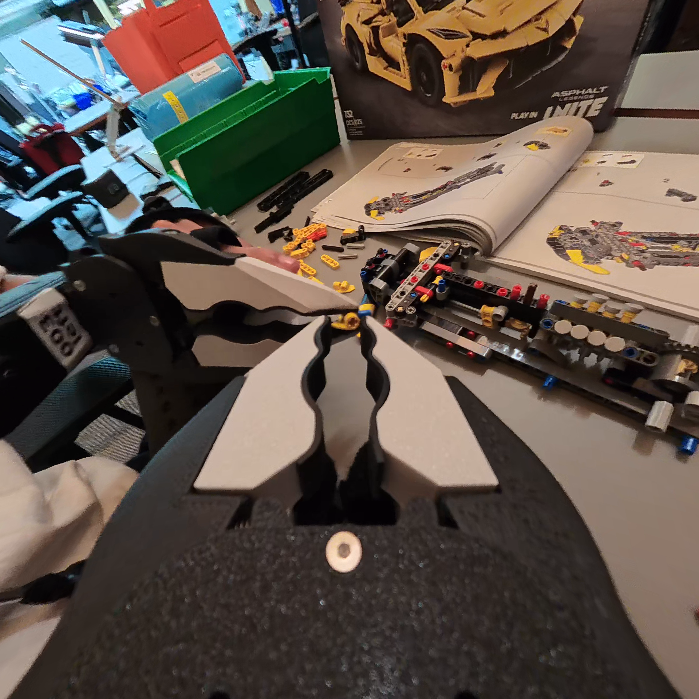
Q1. Let me know the depth of the surface at <599, 137>.
A1. 32.9 centimetres

Q2. the green bin located at <245, 143> vs the surface at <572, 189>, which is further away
A2. the green bin located at <245, 143>

Q3. From this vantage point, how far off is the surface at <474, 199>?
A3. 26.6 centimetres

